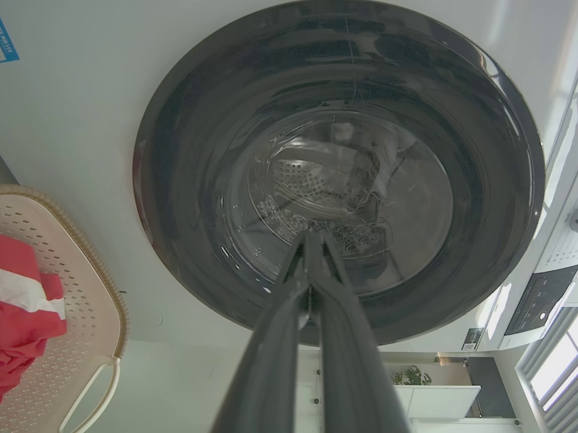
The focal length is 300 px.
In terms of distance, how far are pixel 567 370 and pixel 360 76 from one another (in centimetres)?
298.0

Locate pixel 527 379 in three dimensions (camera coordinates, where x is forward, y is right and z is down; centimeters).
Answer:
(238.4, 216.0, 147.6)

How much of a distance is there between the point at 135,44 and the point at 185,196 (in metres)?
0.164

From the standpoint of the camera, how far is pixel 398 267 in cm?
42.9

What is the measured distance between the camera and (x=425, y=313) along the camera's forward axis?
1.374ft

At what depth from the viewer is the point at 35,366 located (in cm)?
41.4

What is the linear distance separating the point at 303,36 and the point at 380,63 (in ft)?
0.241

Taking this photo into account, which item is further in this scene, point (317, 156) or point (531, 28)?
point (317, 156)

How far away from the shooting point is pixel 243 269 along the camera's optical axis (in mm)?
448

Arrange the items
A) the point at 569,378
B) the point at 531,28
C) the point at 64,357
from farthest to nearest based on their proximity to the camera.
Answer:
the point at 569,378 → the point at 64,357 → the point at 531,28

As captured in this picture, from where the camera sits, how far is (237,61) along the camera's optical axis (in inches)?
11.06

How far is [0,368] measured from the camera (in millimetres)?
333

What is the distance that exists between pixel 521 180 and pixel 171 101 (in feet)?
1.188

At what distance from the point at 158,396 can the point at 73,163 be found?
2.208 feet

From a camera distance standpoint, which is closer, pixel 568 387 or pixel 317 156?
pixel 317 156

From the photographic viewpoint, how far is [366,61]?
0.887ft

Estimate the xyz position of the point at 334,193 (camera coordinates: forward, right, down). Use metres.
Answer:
(0.415, 0.065, -0.033)

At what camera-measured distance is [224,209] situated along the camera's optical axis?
1.297ft

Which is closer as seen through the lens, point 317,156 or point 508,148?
point 508,148

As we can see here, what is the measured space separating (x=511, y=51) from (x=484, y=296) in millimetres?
293

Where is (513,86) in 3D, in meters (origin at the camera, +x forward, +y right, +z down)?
(0.247, 0.199, -0.117)

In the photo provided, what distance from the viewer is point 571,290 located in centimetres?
42.2

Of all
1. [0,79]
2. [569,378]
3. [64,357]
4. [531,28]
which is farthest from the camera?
[569,378]
